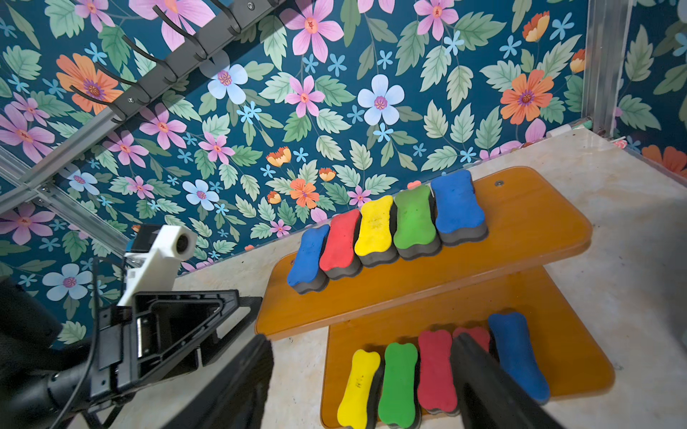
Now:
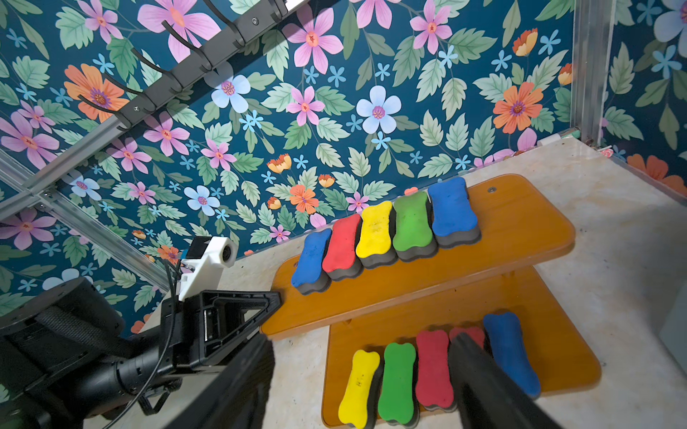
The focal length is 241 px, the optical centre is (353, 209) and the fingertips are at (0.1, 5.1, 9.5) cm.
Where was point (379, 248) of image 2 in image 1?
[379, 246]
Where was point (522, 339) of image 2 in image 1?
[530, 340]
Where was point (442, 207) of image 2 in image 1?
[446, 201]
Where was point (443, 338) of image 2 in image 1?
[446, 338]
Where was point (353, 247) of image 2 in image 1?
[351, 245]
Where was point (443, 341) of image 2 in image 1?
[446, 341]
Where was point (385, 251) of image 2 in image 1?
[386, 248]
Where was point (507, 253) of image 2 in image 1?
[519, 251]
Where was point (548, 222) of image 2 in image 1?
[560, 218]
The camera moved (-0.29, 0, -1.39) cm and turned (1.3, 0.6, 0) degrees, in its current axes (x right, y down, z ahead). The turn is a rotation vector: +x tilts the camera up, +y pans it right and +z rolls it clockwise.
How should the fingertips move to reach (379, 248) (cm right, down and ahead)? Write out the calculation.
Same point in image 1: (379, 246)
Lens distortion: small
Without the rotation = (379, 246) rotated by (-1.3, -0.6, 0) degrees = (377, 252)
Parallax in y = 252 − 248 = 4 px, too small to triangulate
Estimated depth ≈ 22.2 cm
Right of the camera ≈ 2.4 cm
Down from the camera ≈ 3.4 cm
From the fingertips = (right, down, depth) − fingertips = (2.4, 3.4, 22.2) − (0.1, 5.1, 9.5) = (2.3, -1.7, 12.7) cm
Is that point where the fingertips would close? no
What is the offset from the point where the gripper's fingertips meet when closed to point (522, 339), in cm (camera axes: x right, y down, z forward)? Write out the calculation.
Same point in image 1: (530, 340)
Lens distortion: small
Without the rotation = (530, 340) rotated by (-1.3, -0.6, 0) degrees = (528, 346)
Parallax in y = 346 − 339 = 7 px, too small to triangulate
Estimated depth ≈ 25.0 cm
Right of the camera ≈ 17.6 cm
Down from the camera ≈ 12.7 cm
From the fingertips = (right, down, depth) − fingertips = (17.6, 12.7, 25.0) − (0.1, 5.1, 9.5) = (17.5, 7.6, 15.5) cm
Is that point where the fingertips would close? no
